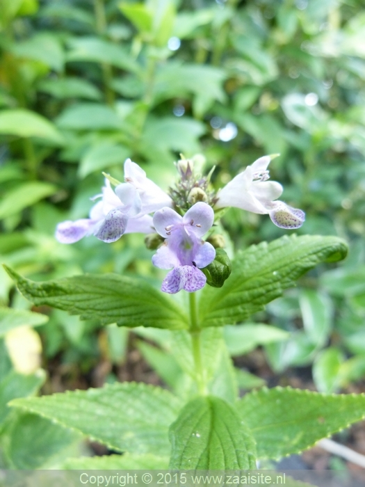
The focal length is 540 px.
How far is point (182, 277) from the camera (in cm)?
16.9
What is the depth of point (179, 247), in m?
0.180
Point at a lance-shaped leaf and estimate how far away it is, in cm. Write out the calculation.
Position in the image: (106, 300)
Opposite edges: (10, 276), (184, 314)
Apparent span = sqrt((184 - 10)^2 + (314 - 276)^2) = 178 px
Physical span ≈ 6.3 cm
Distance = focal length * physical span / apparent span = 540 * 6.3 / 178 = 19.1 cm
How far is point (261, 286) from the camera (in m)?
0.193
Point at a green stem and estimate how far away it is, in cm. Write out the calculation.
Position in the image: (197, 346)
Opposite edges: (190, 292), (202, 395)
Apparent span = sqrt((202 - 190)^2 + (395 - 292)^2) = 104 px
Physical span ≈ 4.1 cm
Distance = focal length * physical span / apparent span = 540 * 4.1 / 104 = 21.3 cm
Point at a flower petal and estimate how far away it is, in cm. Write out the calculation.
Position in the image: (183, 280)
Opposite edges: (162, 284), (204, 275)
Apparent span = sqrt((204 - 162)^2 + (284 - 275)^2) = 43 px
Physical span ≈ 1.4 cm
Distance = focal length * physical span / apparent span = 540 * 1.4 / 43 = 17.6 cm
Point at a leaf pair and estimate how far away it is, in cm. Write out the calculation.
Position in the image: (215, 302)
Opposite edges: (37, 305), (343, 257)
Apparent span = sqrt((343 - 37)^2 + (305 - 257)^2) = 310 px
Physical span ≈ 11.2 cm
Distance = focal length * physical span / apparent span = 540 * 11.2 / 310 = 19.5 cm
